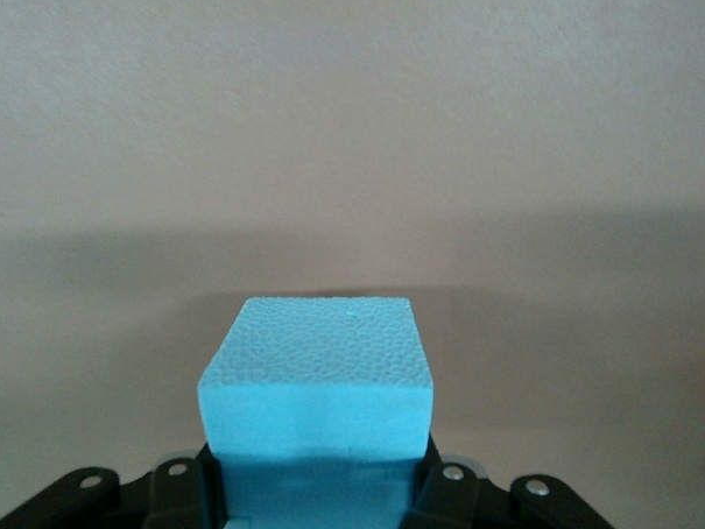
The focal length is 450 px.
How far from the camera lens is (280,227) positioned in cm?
20.3

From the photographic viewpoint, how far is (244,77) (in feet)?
0.613

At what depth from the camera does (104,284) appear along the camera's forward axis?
0.214 meters

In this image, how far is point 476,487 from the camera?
0.108 m

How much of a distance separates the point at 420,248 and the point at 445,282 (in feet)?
0.066

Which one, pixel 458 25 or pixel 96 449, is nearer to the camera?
pixel 458 25

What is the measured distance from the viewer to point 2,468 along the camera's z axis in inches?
9.62

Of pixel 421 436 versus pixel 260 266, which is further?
pixel 260 266

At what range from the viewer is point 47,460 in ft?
0.794

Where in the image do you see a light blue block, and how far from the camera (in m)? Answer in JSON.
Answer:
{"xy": [315, 389], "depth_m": 0.110}

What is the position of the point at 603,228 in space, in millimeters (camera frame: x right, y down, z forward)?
(111, -16, 199)

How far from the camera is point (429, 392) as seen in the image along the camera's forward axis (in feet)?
0.367

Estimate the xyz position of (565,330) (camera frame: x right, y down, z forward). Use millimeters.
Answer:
(101, 31, 212)

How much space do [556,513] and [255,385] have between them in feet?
0.242

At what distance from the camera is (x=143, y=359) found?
8.81 inches

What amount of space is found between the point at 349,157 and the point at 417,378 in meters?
0.111

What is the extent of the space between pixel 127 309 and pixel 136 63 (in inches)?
4.34

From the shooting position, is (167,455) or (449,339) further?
(167,455)
